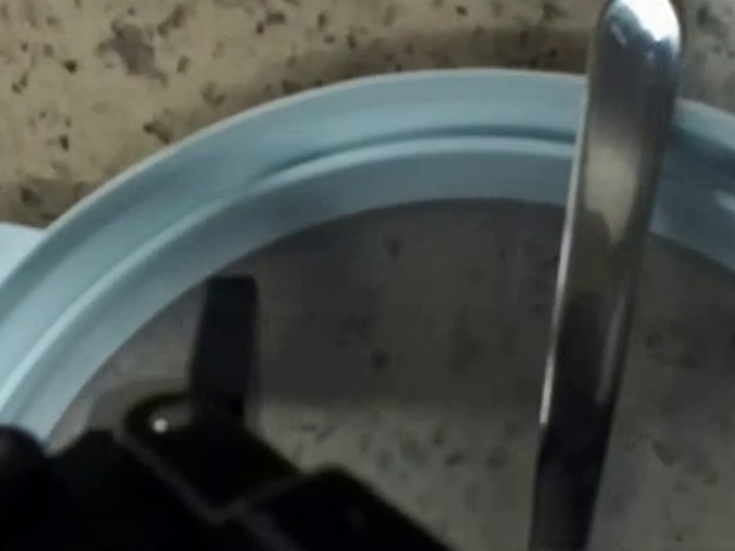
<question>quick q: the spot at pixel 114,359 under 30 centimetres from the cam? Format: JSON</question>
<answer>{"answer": true}</answer>
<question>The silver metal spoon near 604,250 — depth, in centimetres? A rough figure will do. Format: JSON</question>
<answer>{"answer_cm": 15}</answer>
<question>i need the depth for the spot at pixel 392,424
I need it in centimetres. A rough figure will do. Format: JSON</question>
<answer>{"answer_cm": 16}</answer>
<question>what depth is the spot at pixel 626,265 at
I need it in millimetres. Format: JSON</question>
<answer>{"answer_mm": 155}</answer>
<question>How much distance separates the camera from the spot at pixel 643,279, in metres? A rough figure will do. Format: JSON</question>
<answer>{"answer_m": 0.17}</answer>
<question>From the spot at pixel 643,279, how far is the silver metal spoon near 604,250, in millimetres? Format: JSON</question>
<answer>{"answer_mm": 18}</answer>
